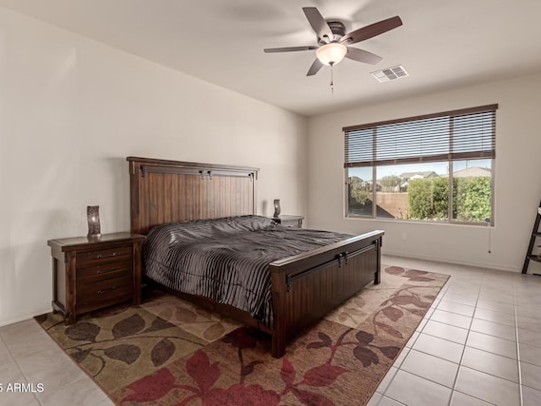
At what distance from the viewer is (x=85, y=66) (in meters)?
3.26

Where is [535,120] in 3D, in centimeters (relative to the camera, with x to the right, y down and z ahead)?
(376, -117, 408)

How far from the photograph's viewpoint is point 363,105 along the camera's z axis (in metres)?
5.61

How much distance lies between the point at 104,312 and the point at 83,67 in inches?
100

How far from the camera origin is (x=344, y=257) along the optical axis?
2.96 m

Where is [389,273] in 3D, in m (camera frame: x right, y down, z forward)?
(1.72, 1.02, 4.24)

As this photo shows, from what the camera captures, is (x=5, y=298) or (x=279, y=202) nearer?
(x=5, y=298)

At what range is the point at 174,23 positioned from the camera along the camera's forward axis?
2927 millimetres

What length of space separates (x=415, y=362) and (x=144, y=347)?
2.00 m

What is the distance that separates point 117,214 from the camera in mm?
3535

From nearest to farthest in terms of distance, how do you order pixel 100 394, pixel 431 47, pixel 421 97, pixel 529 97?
pixel 100 394 < pixel 431 47 < pixel 529 97 < pixel 421 97

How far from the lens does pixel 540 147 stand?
406 centimetres

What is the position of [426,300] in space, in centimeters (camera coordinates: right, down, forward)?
(170, 107, 318)

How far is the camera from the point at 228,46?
336 cm

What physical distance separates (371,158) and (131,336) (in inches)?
195

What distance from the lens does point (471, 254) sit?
463 centimetres

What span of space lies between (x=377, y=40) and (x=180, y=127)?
2707 millimetres

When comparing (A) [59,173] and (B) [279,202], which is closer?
(A) [59,173]

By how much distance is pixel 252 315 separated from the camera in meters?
2.25

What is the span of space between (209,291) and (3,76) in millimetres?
2688

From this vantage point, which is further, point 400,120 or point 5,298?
point 400,120

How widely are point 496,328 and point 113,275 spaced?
3.57 metres

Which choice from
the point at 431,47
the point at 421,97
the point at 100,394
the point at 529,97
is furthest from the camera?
the point at 421,97
